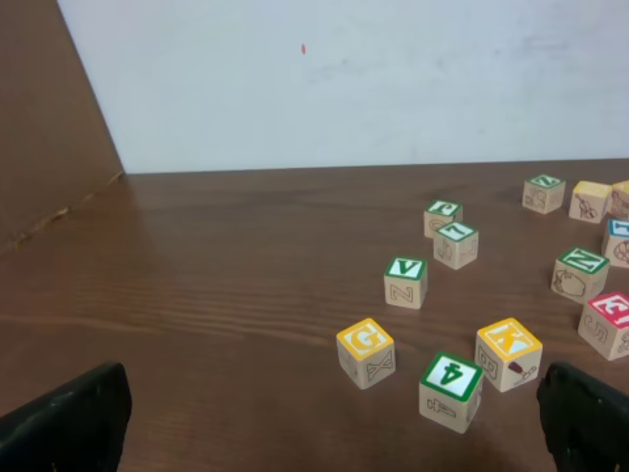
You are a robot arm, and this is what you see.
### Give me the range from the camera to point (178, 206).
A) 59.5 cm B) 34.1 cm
A

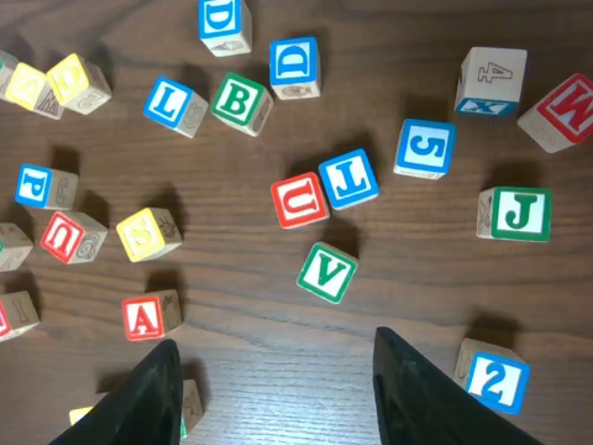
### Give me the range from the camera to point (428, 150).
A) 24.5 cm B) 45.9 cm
A

